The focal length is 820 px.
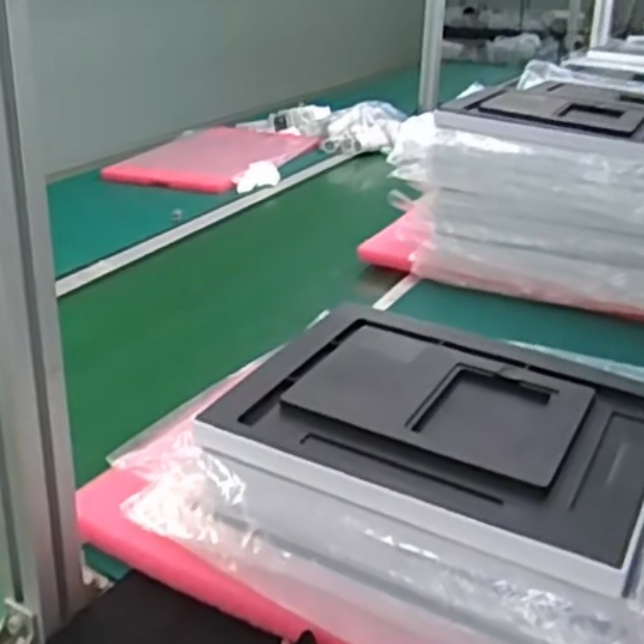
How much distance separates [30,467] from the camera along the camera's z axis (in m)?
0.50

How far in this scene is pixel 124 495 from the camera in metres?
0.65

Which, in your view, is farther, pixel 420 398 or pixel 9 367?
pixel 420 398

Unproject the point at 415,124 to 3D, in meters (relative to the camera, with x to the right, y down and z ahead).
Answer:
(0.133, -0.283, 1.174)

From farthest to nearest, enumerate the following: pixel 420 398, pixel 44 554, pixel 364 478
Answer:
1. pixel 420 398
2. pixel 364 478
3. pixel 44 554

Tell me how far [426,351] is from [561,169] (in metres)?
0.42

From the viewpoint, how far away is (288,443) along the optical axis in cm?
61.0

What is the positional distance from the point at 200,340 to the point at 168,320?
5.0 cm

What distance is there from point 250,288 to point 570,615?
0.73 metres

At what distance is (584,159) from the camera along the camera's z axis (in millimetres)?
1022

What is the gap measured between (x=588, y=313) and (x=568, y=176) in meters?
0.19

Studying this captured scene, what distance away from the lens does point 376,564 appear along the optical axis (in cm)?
56.0

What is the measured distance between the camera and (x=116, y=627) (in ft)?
1.89

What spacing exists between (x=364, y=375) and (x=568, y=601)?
0.793 ft

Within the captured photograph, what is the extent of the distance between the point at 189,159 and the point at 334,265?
0.86 metres

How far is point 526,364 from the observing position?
0.72m

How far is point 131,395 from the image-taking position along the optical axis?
3.071 feet

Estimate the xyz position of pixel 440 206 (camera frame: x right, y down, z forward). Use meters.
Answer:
(0.167, -0.165, 1.173)

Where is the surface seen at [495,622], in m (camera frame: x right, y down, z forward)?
(0.102, 0.177, 0.519)

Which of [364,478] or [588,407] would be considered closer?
[364,478]

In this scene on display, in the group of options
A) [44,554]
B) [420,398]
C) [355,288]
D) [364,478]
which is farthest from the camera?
[355,288]

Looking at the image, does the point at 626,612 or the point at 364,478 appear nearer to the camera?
the point at 626,612

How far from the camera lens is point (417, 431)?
24.52 inches
